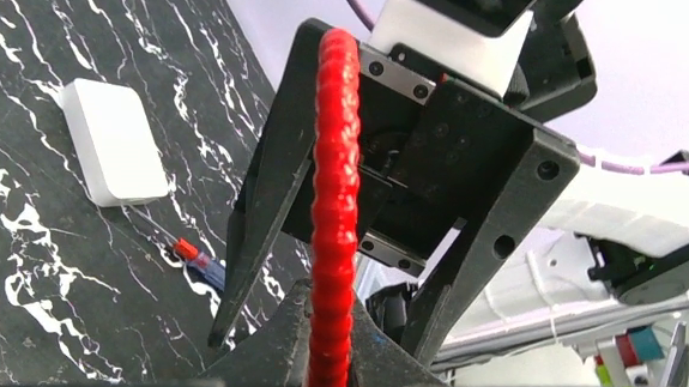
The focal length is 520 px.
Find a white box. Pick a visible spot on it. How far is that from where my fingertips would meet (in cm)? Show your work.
Where the fingertips would meet: pixel (323, 292), depth: about 14.9 cm
White box: pixel (103, 108), depth: about 43.0 cm
Forward = object depth - fingertip depth = 43.0 - 14.9 = 28.1 cm
Right of the fingertips: about -18.8 cm
Down from the fingertips: about -11.9 cm
Distance = sqrt(forward^2 + right^2 + down^2) = sqrt(28.1^2 + (-18.8)^2 + (-11.9)^2) = 35.8 cm
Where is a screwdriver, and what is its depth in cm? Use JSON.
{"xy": [194, 258], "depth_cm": 48.9}
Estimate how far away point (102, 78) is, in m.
0.47
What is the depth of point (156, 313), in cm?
43.9
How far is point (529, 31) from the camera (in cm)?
24.4
